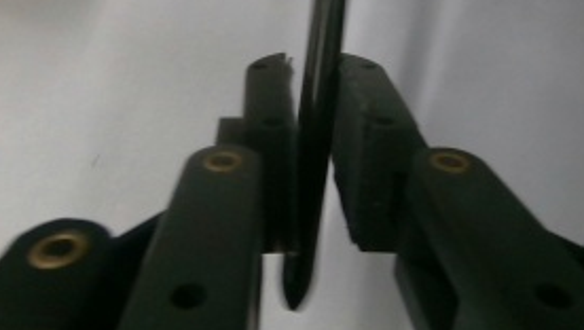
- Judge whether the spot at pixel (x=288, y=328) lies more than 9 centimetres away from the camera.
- yes
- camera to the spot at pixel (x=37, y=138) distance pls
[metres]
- 0.174 metres, roughly.
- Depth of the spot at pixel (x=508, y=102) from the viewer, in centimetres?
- I'd say 13.5 centimetres.
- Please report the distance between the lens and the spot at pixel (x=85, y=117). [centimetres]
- 17.1 centimetres from the camera.
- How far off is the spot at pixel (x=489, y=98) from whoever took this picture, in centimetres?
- Estimated at 13.6 centimetres.
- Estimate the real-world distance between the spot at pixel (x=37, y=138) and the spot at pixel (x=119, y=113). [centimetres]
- 3.6 centimetres
